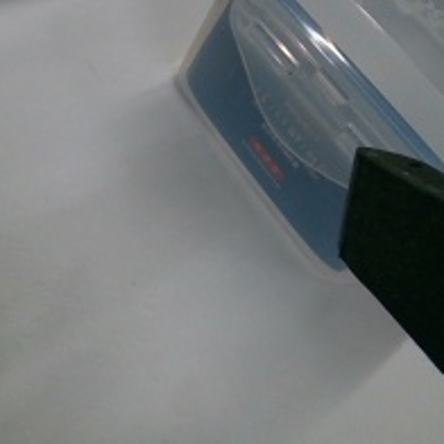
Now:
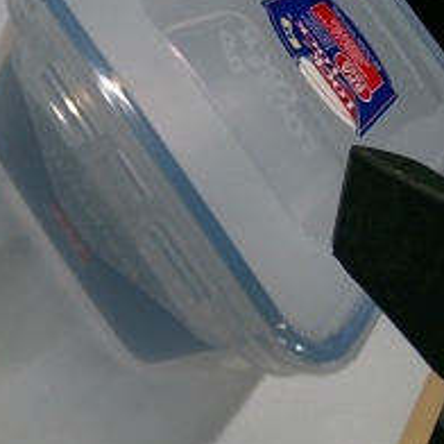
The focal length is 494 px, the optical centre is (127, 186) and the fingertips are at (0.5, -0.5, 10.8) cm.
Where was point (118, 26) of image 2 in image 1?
out of view
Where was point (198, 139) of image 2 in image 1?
[382, 63]
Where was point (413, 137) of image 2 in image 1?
out of view
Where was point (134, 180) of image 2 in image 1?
[331, 92]
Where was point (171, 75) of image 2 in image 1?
[354, 20]
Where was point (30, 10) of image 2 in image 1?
out of view
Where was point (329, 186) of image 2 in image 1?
out of view
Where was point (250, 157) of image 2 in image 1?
[425, 76]
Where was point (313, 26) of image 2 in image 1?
out of view
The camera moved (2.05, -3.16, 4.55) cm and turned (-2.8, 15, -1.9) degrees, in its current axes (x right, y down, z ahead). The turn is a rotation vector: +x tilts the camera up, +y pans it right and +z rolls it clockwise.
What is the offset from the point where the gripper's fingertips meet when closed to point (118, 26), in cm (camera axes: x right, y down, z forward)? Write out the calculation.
Same point in image 1: out of view, so can't triangulate
Depth ≈ 11.5 cm
Right of the camera = (x − centre x) × depth ÷ focal length = (118 − 127) × 11.5 ÷ 494 = -0.2 cm
Down from the camera = (y − centre y) × depth ÷ focal length = (26 − 186) × 11.5 ÷ 494 = -3.7 cm
From the fingertips = (right, down, depth) − fingertips = (-0.2, -3.7, 11.5) − (0.5, -0.5, 10.8) = (-0.7, -3.2, 0.7) cm
Would closing now pinch that exact spot? no
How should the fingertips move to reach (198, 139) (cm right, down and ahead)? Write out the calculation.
Same point in image 1: (382, 63)
Lens distortion: small
Corrected for the turn = (382, 63) rotated by (2.8, -15, 1.9) degrees = (241, 55)
Parallax in y = 55 − 139 = -84 px
Pixels from centre = 55 − 186 = -131 px
Depth = (focal length × move down − pixels from centre × move ahead) ÷ parallax = (494 × (-3.16) − (-131) × 4.55) ÷ (-84) = (-1561.04 − (-596.05)) ÷ (-84) = -964.99 ÷ (-84) = 11.5 cm
Right of the camera = (x − centre x) × depth ÷ focal length = (198 − 127) × 11.5 ÷ 494 = 1.7 cm
Down from the camera = (y − centre y) × depth ÷ focal length = (139 − 186) × 11.5 ÷ 494 = -1.1 cm
From the fingertips = (right, down, depth) − fingertips = (1.7, -1.1, 11.5) − (0.5, -0.5, 10.8) = (1.2, -0.6, 0.7) cm
Would closing now pinch that exact spot? maybe
